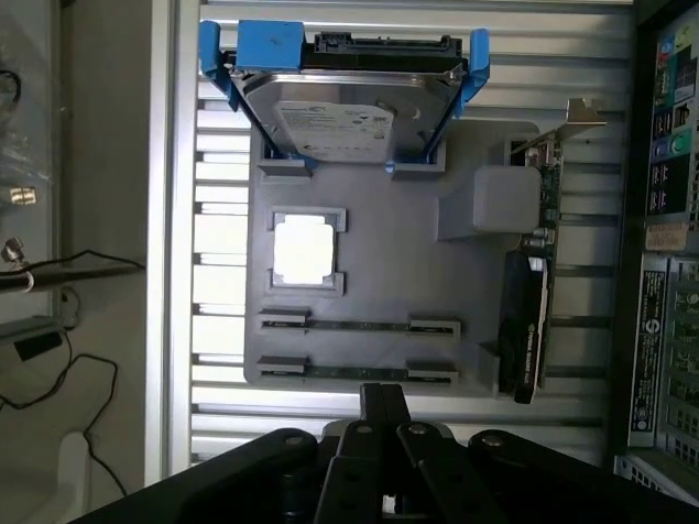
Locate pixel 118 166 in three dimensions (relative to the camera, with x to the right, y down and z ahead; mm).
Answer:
(-613, -252, 1141)

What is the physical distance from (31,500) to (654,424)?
1524mm

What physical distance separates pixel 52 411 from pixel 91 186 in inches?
25.04

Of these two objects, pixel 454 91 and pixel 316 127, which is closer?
pixel 454 91

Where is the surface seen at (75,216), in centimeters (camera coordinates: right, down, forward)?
(-73.5, -12.2, 115.0)

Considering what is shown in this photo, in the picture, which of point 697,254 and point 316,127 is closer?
point 316,127

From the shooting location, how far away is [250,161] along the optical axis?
0.330 metres

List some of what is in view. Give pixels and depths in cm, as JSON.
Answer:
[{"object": "grey holder", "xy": [381, 252], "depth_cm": 32.6}, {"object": "expansion card", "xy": [524, 317], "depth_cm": 25.9}, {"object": "square processor chip", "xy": [302, 250], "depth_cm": 31.5}, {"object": "hard drive", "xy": [343, 121], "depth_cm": 23.0}, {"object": "ram", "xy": [360, 371], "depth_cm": 32.7}]

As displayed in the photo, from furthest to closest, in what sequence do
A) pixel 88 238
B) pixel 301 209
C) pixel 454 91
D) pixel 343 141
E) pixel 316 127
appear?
pixel 88 238 > pixel 301 209 > pixel 343 141 > pixel 316 127 > pixel 454 91

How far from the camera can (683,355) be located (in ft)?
0.961

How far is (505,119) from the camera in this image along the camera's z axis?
0.326 meters

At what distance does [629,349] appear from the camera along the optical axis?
1.039 ft

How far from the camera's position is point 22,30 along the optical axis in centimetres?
106.2

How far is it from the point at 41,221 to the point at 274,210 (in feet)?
3.311

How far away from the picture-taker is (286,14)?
33.3 centimetres

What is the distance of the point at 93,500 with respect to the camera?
1187 mm

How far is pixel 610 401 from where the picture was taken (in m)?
0.326

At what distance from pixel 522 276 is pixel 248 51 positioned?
0.642 ft
